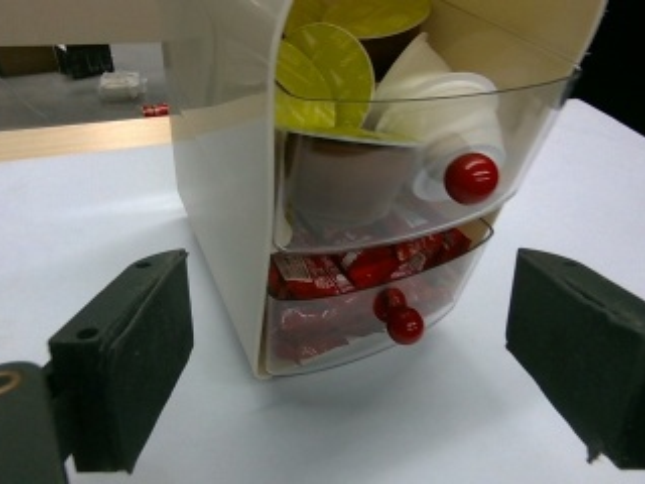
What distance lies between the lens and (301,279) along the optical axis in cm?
19.1

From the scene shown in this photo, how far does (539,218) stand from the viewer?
1.232 feet

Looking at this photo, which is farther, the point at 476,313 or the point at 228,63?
the point at 476,313

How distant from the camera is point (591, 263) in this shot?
34.0cm

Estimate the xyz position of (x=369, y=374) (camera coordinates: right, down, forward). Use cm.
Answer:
(2.6, 7.3, 24.3)

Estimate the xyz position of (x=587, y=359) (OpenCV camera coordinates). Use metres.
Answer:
(0.046, 0.020, 0.076)

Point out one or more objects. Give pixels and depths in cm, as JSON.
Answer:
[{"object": "red knob", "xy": [470, 178], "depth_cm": 14.0}]

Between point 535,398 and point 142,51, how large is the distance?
7.679 feet

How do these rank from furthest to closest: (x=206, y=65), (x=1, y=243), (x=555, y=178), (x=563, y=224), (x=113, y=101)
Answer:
(x=113, y=101), (x=555, y=178), (x=563, y=224), (x=1, y=243), (x=206, y=65)

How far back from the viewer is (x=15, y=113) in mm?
1554

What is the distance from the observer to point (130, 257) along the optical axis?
0.282 m

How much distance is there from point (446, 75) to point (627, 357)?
130 mm

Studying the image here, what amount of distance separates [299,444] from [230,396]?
4.2cm

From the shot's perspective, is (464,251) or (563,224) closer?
(464,251)

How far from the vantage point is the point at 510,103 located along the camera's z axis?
0.156 metres

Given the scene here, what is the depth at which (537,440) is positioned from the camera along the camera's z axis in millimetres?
227

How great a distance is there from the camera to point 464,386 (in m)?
0.246

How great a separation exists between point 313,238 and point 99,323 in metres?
0.097
